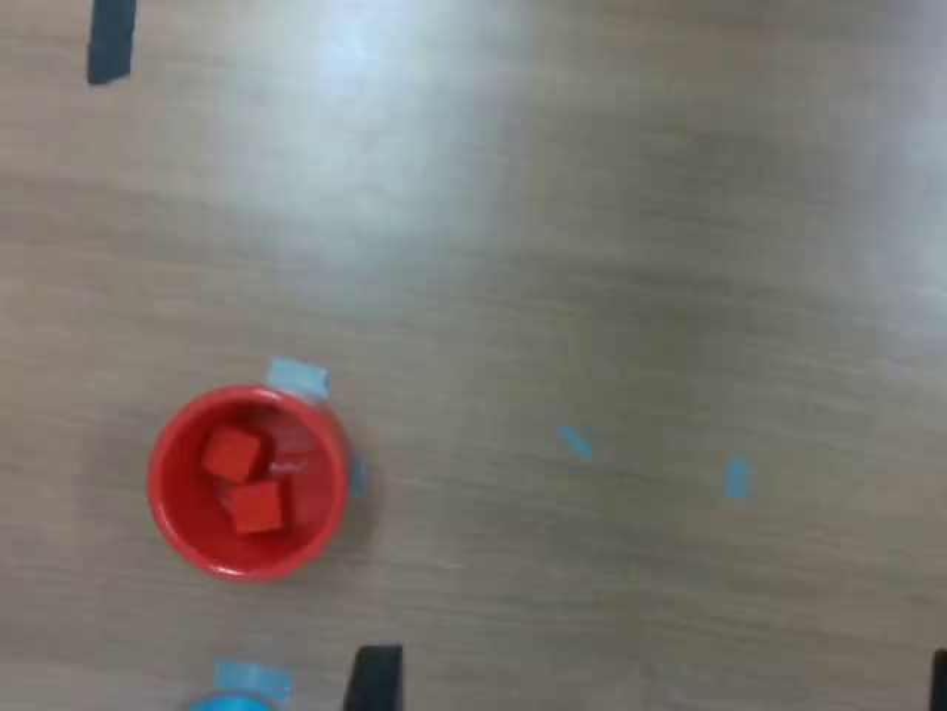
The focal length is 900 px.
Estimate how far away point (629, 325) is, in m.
0.503
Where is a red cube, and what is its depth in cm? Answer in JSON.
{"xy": [255, 502], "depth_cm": 48.1}
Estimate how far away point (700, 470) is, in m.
0.510
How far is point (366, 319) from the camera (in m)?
0.504
